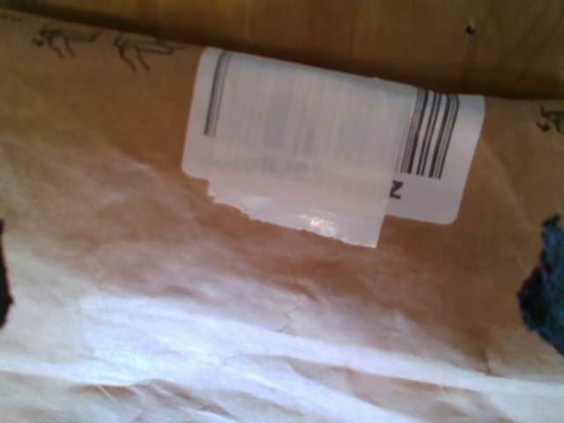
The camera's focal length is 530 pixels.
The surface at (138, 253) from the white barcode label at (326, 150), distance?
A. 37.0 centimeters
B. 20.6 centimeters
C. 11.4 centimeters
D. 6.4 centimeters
D
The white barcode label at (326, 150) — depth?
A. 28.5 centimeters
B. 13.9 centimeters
B
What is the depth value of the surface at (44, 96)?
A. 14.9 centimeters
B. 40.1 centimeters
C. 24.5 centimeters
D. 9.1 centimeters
A
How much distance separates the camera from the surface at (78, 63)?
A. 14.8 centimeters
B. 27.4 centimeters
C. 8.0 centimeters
A
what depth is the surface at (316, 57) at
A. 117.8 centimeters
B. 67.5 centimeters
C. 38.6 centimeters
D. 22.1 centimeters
D
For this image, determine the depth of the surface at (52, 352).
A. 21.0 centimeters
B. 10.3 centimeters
A
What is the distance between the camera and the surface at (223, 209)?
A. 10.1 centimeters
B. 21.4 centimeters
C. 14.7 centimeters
C
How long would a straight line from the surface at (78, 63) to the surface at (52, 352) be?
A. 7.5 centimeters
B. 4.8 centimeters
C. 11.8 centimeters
C
